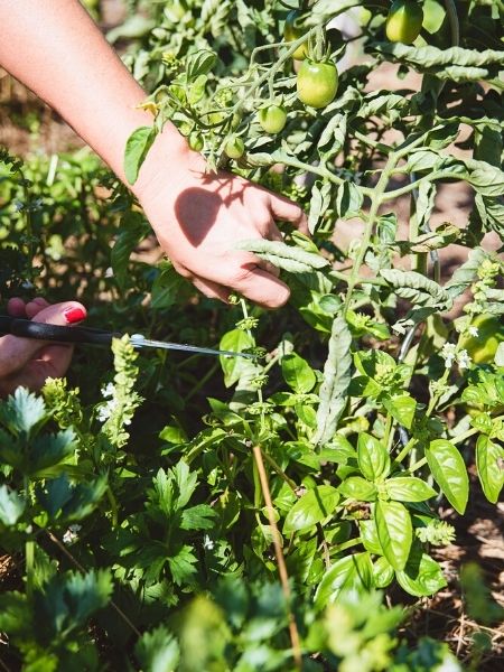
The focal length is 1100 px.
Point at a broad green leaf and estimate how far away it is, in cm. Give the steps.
Position in the image: (334, 381)
Edges: (323, 444), (344, 318)
Apparent span = √((344 − 323)² + (444 − 318)²) = 128 px
Real span ≈ 10.6 cm
Distance = focal length × real span ÷ apparent span = 1100 × 10.6 ÷ 128 = 91.1 cm
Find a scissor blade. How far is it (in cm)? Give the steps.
Position in the image: (184, 347)
Edges: (130, 339), (254, 357)
Apparent span = √((254 − 130)² + (357 − 339)²) = 125 px
Real span ≈ 11.2 cm
Distance = focal length × real span ÷ apparent span = 1100 × 11.2 ÷ 125 = 98.6 cm
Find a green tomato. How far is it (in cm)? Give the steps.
Position in the image: (295, 35)
Edges: (289, 12), (301, 59)
Apparent span = √((301 − 289)² + (59 − 12)²) = 49 px
Real span ≈ 4.4 cm
Distance = focal length × real span ÷ apparent span = 1100 × 4.4 ÷ 49 = 98.8 cm
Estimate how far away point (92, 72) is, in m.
0.945
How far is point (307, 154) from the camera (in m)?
1.056
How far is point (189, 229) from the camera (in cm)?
94.1
